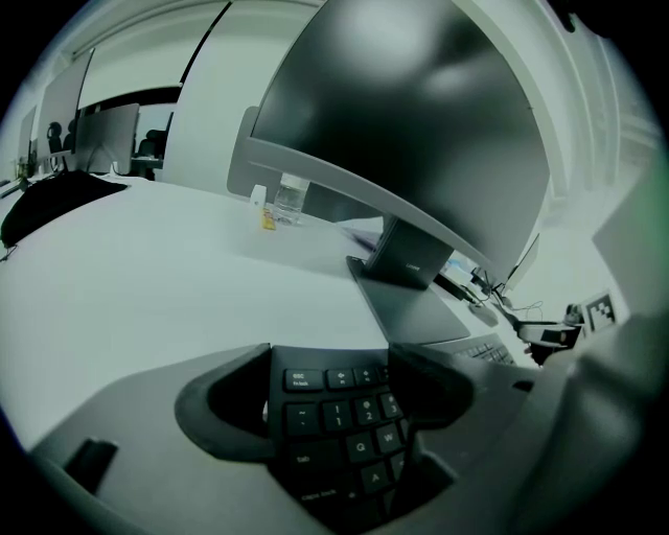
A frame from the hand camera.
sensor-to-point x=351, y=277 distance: 10.0 inches
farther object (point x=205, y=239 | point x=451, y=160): Point x=205, y=239
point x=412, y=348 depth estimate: 2.9 inches
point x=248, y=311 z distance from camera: 5.1 inches
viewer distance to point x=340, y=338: 5.6 inches
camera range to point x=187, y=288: 4.6 inches
